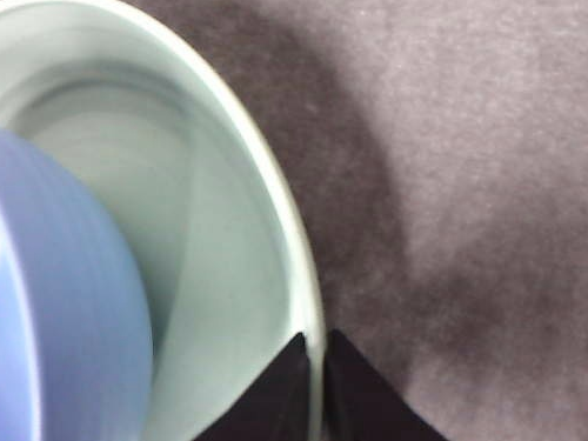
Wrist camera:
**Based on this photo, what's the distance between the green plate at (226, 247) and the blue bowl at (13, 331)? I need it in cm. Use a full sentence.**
As the crow flies, the green plate at (226, 247) to the blue bowl at (13, 331) is 7.5 cm.

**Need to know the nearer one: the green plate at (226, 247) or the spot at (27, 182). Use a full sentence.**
Between the green plate at (226, 247) and the spot at (27, 182), the one closer to the camera is the spot at (27, 182).

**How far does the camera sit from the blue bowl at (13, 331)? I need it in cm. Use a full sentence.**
The blue bowl at (13, 331) lies at roughly 16.8 cm from the camera.

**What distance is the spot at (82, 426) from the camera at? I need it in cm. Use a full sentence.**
The photo places the spot at (82, 426) at a depth of 11.2 cm.

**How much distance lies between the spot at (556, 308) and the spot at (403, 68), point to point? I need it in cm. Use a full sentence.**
The segment joining the spot at (556, 308) and the spot at (403, 68) has a length of 6.8 cm.

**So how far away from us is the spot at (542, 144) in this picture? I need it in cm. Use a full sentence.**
Relative to the camera, the spot at (542, 144) sits at a depth of 11.6 cm.

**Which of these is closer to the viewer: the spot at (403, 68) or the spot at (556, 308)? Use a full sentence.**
The spot at (403, 68) and the spot at (556, 308) differ in depth, and the closer of them is the spot at (556, 308).

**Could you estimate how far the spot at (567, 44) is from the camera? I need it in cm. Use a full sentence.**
Looking through the camera, the spot at (567, 44) is about 11.4 cm away.

